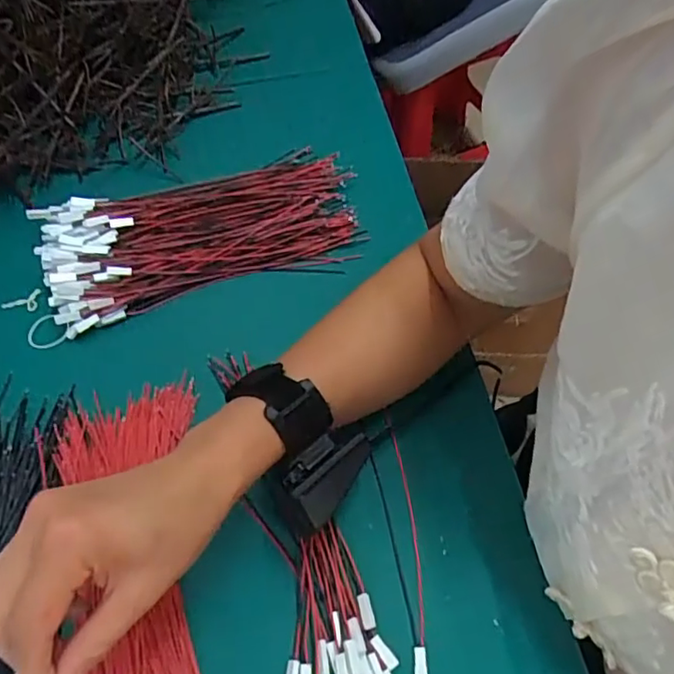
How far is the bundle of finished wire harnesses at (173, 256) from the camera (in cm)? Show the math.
Edge pixels: (40, 265), (353, 173)
Actual size ≈ 28.0 cm
Size in pixels = √((353 − 40)² + (265 − 173)²) = 326 px
Focal length ≈ 590 px
Depth = focal length × actual size ÷ size in pixels = 590 × 28.0 ÷ 326 = 50.7 cm
